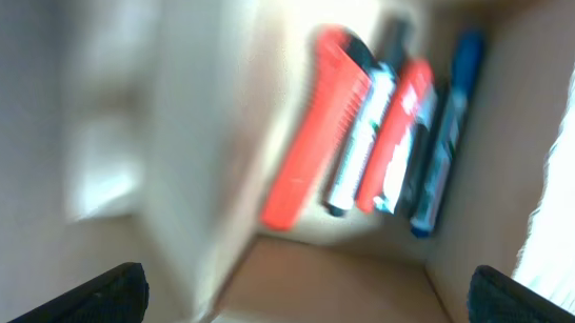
Measured from the camera, the closer of the point at column 129, row 237 and the point at column 206, row 271 is the point at column 206, row 271.
For the point at column 126, row 155 versus the point at column 336, row 314, closer to the camera is the point at column 336, row 314.
In the comparison between the point at column 435, row 266 and the point at column 33, row 143, the closer to the camera is the point at column 435, row 266.
The point at column 75, row 36 appears at a camera distance of twenty-five centimetres.
